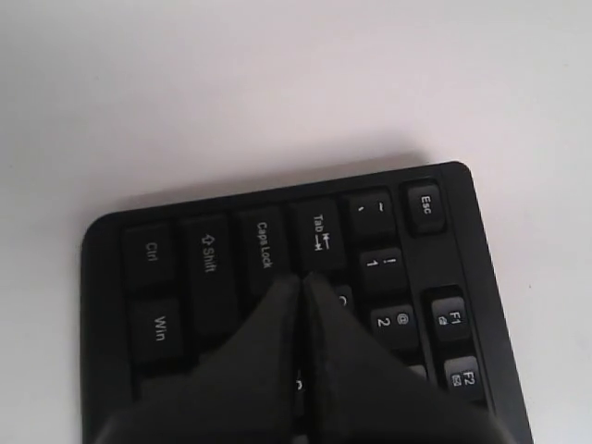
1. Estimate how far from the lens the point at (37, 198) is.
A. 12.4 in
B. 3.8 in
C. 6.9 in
C
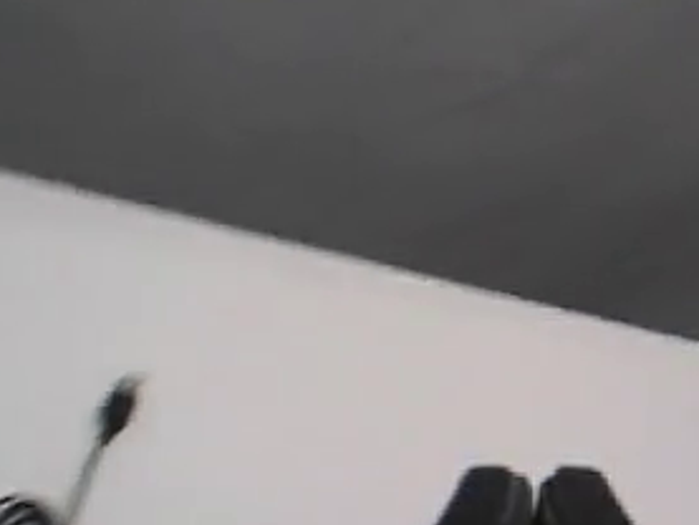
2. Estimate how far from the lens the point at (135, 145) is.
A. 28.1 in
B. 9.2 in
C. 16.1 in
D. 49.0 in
D
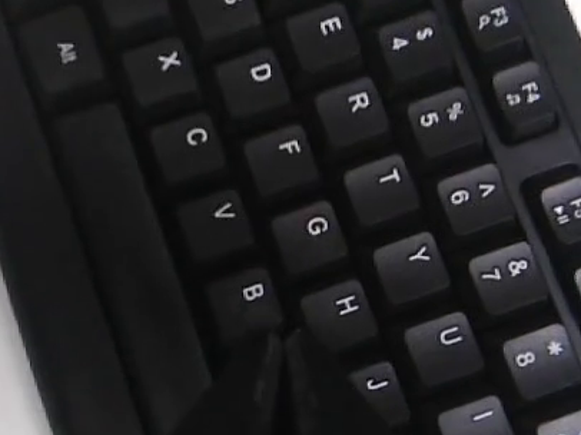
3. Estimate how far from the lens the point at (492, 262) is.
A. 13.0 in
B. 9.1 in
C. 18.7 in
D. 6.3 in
D
